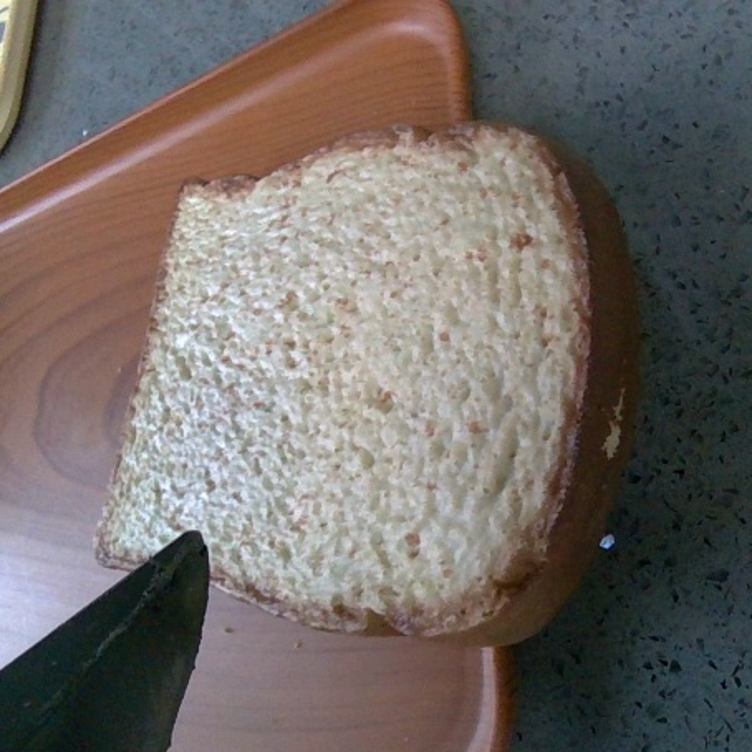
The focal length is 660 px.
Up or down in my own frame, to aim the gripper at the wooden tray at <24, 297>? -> down
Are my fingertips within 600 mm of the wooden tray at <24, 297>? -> yes
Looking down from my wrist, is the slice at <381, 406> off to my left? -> yes
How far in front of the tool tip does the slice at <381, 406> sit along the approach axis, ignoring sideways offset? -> roughly 0.037 m
